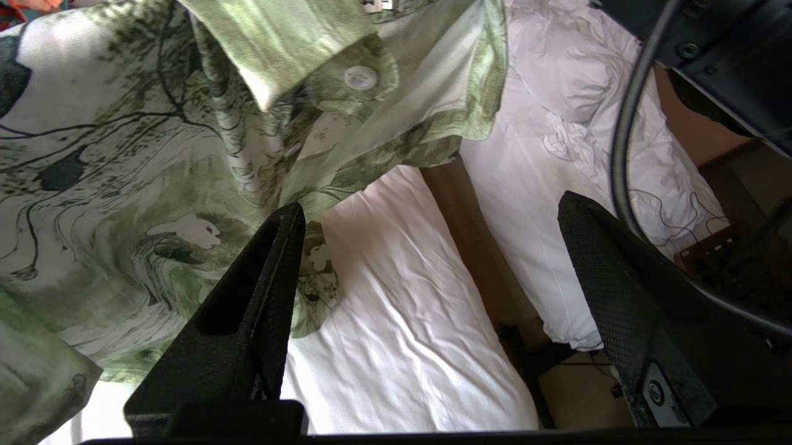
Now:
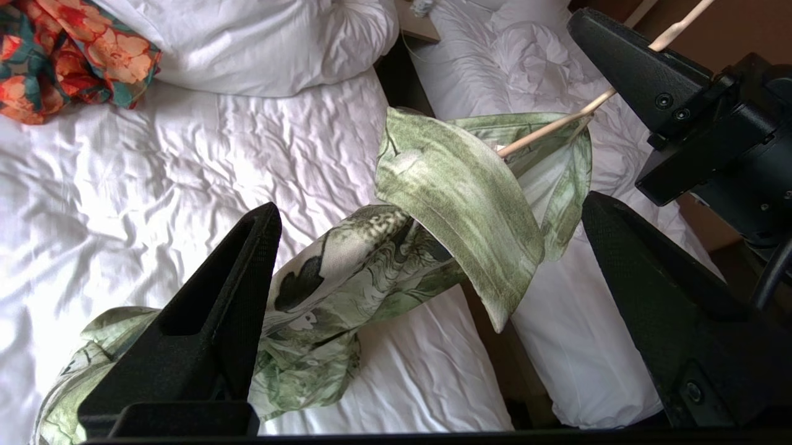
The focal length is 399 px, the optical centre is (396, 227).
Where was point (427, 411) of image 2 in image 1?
[412, 335]
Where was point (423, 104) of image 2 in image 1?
hidden
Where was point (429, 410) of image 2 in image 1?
[413, 334]
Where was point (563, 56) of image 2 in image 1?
out of view
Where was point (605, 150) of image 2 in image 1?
[587, 61]
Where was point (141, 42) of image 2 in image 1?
out of view
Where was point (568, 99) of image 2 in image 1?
[548, 10]
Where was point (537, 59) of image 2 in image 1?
out of view
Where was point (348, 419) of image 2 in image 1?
[330, 348]
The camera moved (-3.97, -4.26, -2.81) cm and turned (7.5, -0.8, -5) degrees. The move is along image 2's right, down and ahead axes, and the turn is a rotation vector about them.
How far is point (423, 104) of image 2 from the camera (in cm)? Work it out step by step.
In image 1: hidden, so can't triangulate
Estimated depth ≈ 174.3 cm
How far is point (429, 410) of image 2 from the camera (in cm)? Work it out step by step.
In image 1: (413, 334)
Lens distortion: small
With the camera's turn undone = (413, 334) rotated by (-7.5, 0.8, 5) degrees = (407, 394)
Shift in x = 407 - 429 = -22 px
Pixels from centre = 407 - 396 = 11 px
Depth = (focal length * move right - pixels from centre * move ahead) / shift = (399 * (-3.97) - 11 * (-2.81)) / (-22) = (-1584.03 - (-30.91)) / (-22) = -1553.12 / (-22) = 70.6 cm
